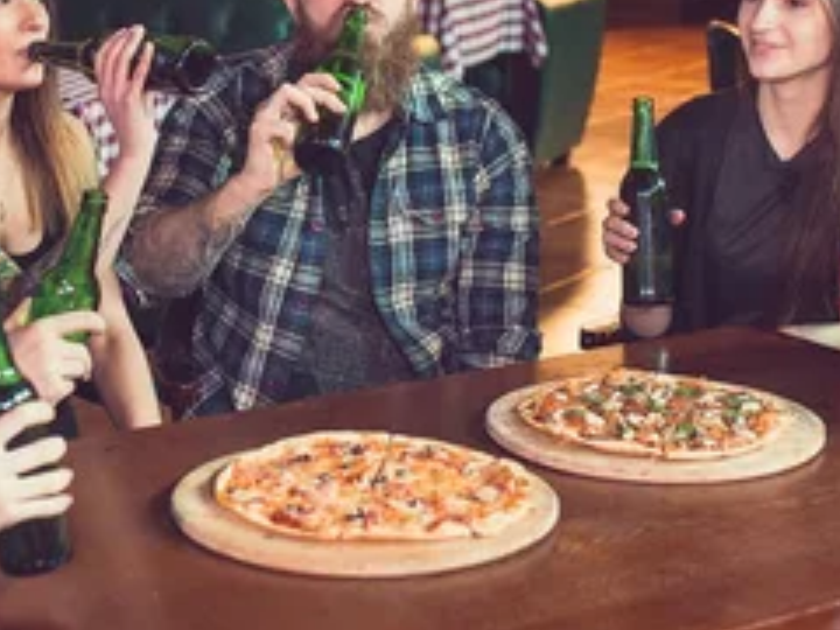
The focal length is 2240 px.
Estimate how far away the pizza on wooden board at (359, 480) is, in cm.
201.6
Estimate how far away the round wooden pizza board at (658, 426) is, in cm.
215.6
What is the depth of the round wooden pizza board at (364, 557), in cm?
188.1
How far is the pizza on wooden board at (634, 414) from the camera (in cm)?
226.3
